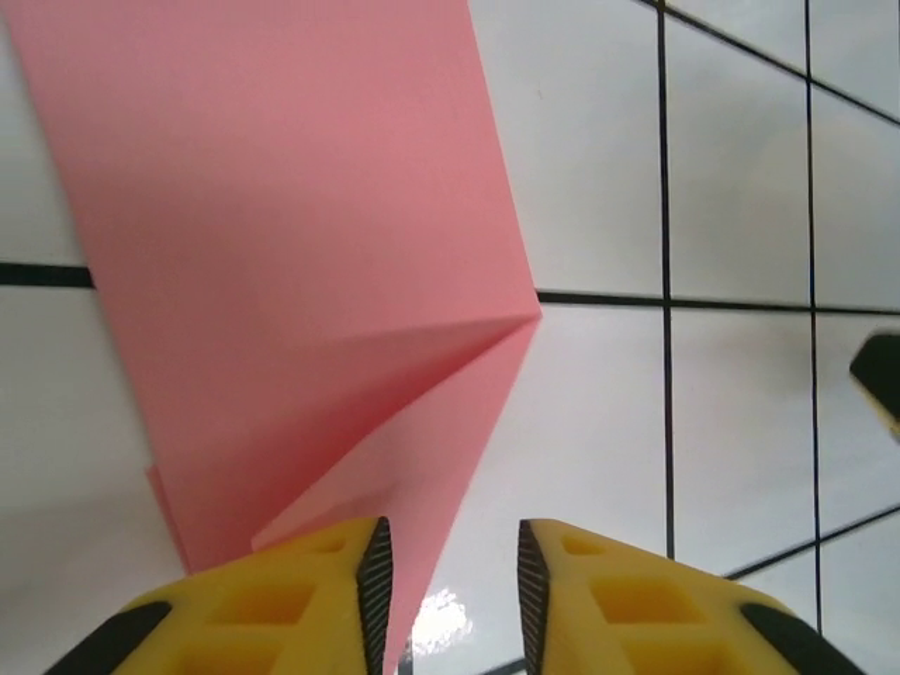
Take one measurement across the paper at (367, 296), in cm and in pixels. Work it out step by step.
Physical span ≈ 9.9 cm
Edges: (120, 355), (526, 259)
Apparent span = √((526 - 120)² + (355 - 259)²) = 417 px
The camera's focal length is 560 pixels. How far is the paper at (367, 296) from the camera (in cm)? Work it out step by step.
Distance = focal length · physical span / apparent span = 560 · 9.9 / 417 = 13.3 cm
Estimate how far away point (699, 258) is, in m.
0.195
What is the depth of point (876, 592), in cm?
26.7
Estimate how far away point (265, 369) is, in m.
0.115
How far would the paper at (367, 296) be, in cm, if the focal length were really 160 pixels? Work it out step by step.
Distance = focal length · physical span / apparent span = 160 · 9.9 / 417 = 3.8 cm
